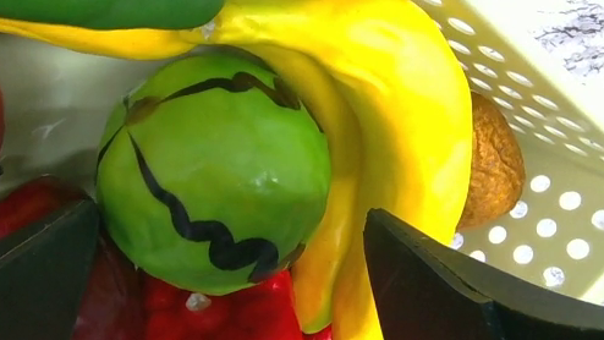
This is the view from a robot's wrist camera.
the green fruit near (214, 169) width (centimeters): 7.2
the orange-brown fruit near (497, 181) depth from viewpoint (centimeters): 19.6
